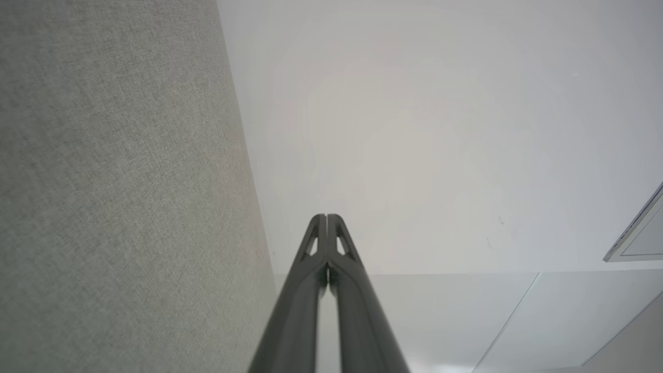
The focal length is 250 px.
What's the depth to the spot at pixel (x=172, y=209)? It's 184 millimeters away.
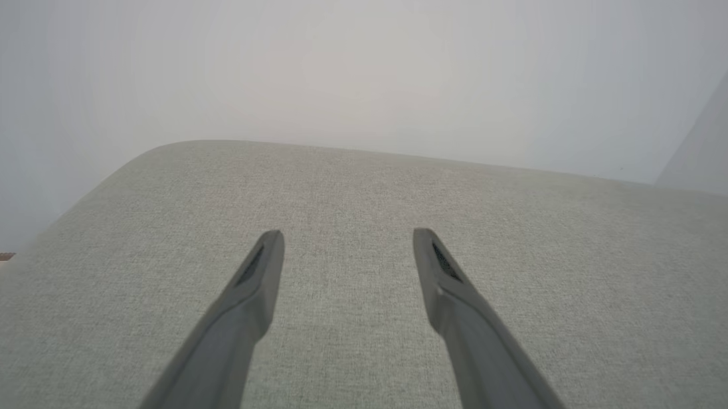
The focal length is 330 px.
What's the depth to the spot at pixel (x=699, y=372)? It's 205 millimeters away.
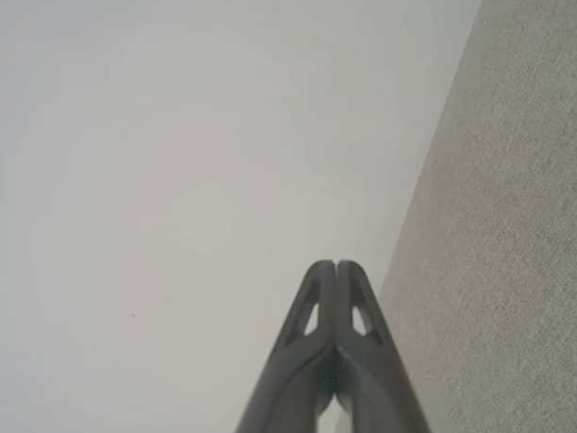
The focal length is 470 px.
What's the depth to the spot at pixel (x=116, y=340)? It's 647 millimeters away.
